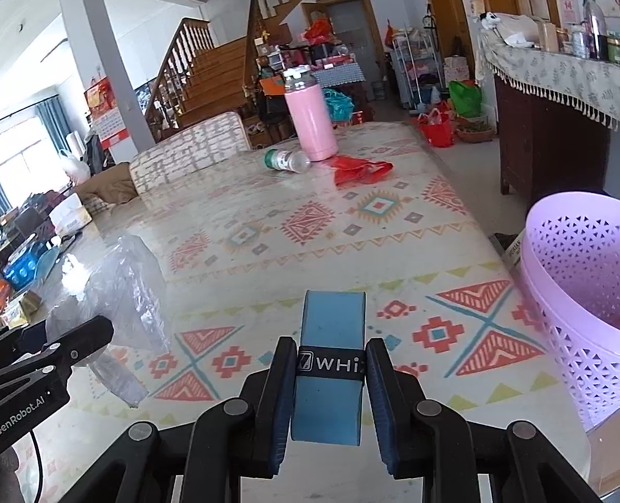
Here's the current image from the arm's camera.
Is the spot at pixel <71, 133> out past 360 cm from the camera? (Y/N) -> Y
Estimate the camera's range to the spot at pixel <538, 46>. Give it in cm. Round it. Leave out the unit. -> 88
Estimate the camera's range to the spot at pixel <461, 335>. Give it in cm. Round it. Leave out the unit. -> 21
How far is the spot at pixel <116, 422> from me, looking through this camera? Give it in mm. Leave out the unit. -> 223
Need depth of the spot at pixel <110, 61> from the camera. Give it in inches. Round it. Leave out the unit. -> 86
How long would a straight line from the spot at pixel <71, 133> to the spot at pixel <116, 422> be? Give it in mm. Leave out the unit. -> 7454
